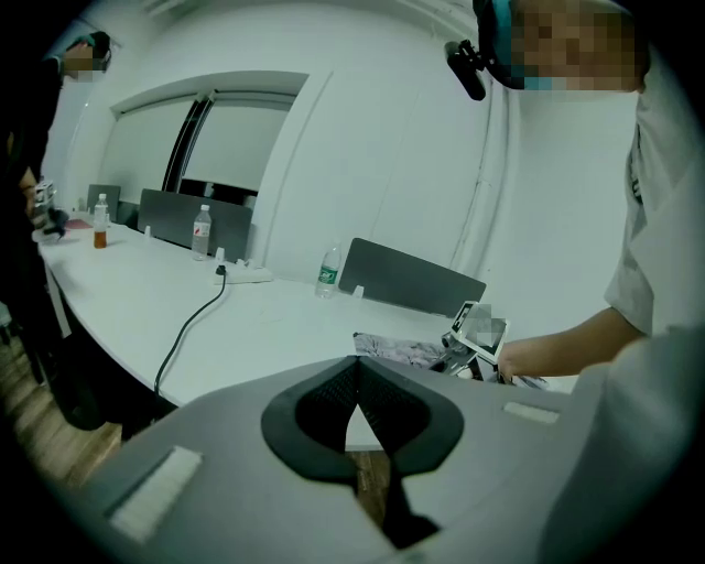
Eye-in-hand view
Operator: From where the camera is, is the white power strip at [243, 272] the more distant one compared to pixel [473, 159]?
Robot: No.
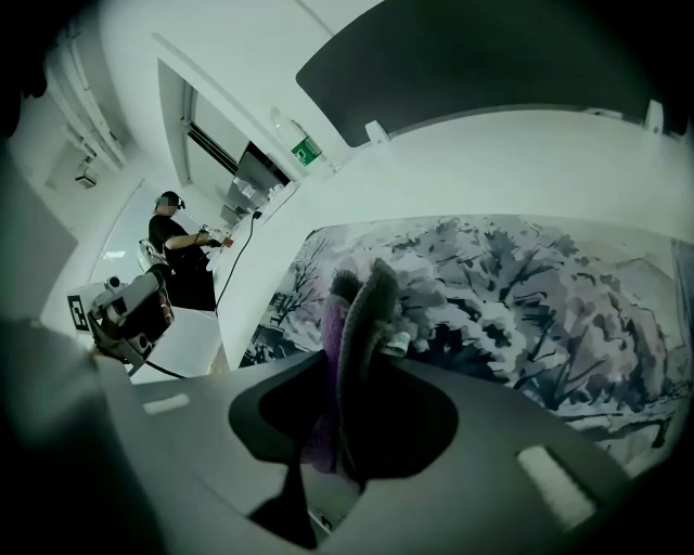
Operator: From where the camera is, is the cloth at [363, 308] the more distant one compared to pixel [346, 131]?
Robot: No.
